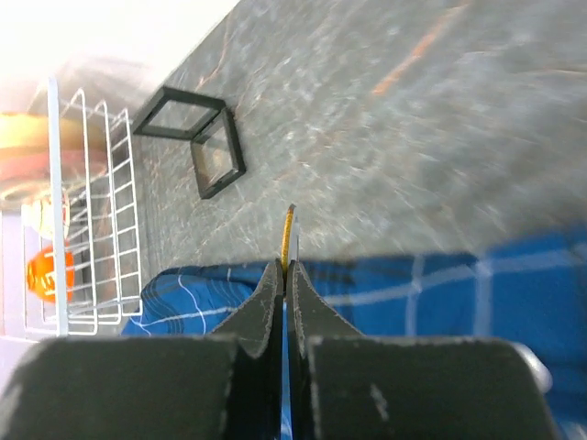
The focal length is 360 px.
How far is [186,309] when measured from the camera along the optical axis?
0.382 meters

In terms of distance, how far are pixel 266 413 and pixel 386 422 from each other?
0.037 meters

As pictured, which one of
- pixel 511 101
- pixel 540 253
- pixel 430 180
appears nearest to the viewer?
pixel 540 253

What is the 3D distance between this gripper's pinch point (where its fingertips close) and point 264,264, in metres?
0.169

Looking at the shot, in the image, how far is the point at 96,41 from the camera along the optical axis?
404mm

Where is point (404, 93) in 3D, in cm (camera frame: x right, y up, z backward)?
(7.3, 8.3, -23.1)

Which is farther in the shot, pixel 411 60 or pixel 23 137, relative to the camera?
pixel 23 137

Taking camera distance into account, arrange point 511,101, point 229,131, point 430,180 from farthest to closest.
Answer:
point 229,131 > point 430,180 > point 511,101

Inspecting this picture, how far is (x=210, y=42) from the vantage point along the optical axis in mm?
386

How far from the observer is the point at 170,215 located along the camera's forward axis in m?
0.440

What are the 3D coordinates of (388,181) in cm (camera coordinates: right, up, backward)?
(6.4, 2.6, -23.8)

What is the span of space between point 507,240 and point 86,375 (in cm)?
20.5

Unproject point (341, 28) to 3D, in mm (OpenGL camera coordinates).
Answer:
(37, 143, -266)

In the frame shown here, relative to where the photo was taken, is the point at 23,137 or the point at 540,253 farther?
the point at 23,137

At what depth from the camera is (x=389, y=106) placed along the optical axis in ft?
0.782

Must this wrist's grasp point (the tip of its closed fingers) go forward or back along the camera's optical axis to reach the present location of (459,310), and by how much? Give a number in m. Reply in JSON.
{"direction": "forward", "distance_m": 0.036}

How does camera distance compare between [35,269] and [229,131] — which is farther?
[35,269]

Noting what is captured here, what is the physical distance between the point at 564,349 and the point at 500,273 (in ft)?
0.130

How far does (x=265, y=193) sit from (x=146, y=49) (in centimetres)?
26.3

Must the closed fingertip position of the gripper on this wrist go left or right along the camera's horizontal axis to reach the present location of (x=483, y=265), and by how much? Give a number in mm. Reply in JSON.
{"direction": "right", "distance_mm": 100}

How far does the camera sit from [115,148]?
0.522m

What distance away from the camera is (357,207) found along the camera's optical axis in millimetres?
254

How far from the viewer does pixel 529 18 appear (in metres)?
0.184

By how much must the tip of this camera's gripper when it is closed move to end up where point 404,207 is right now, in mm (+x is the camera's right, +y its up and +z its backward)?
(74, 29, -80)

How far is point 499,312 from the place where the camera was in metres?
0.171

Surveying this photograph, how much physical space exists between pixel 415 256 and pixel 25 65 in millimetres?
488

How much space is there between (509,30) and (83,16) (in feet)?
1.288
